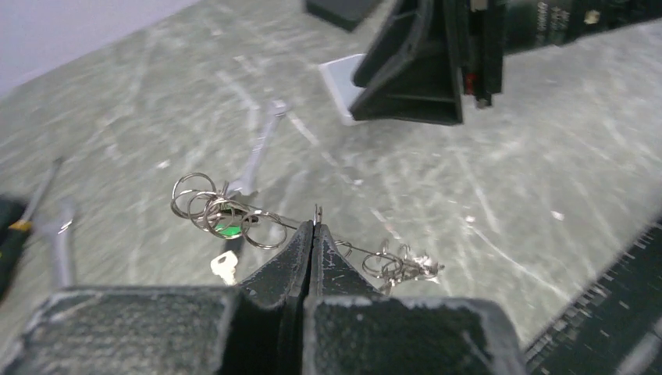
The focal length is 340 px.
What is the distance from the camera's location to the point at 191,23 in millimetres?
565

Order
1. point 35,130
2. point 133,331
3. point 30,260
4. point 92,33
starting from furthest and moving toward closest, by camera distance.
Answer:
point 92,33
point 35,130
point 30,260
point 133,331

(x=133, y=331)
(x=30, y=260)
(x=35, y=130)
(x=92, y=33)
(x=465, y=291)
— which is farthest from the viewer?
(x=92, y=33)

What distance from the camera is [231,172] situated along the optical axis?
1.440 ft

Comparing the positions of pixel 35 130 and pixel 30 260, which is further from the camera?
pixel 35 130

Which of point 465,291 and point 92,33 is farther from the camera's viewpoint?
point 92,33

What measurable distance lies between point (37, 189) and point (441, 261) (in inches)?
20.37

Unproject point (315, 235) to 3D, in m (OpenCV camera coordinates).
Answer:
(-0.005, 0.017, 0.123)

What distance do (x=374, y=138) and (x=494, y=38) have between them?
11.27 inches

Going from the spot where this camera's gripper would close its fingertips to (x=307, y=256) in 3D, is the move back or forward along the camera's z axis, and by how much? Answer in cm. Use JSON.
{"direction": "back", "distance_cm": 4.7}

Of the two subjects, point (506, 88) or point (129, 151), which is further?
point (506, 88)

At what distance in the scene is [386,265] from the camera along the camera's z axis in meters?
0.384

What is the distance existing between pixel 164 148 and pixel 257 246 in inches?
7.77

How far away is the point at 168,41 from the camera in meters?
0.548

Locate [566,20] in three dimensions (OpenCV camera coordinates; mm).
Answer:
(120, -86, 169)

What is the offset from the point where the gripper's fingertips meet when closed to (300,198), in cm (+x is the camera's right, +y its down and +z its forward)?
(-3.0, -0.7, 27.2)

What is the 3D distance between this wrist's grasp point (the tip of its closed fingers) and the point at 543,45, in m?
0.162

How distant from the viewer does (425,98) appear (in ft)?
0.720

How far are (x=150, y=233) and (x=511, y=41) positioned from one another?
0.410 metres

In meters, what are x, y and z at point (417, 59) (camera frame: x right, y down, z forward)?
(0.051, -0.076, 0.196)

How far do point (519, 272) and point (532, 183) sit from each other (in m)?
0.118

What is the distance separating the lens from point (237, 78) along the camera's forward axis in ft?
1.670

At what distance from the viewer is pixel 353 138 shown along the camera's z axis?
458mm

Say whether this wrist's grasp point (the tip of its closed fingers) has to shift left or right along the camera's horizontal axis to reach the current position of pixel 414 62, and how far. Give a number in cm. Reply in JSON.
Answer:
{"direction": "right", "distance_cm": 5.6}

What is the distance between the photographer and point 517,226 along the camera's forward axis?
399mm

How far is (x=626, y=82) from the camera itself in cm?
48.9

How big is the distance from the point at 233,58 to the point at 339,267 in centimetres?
51.4
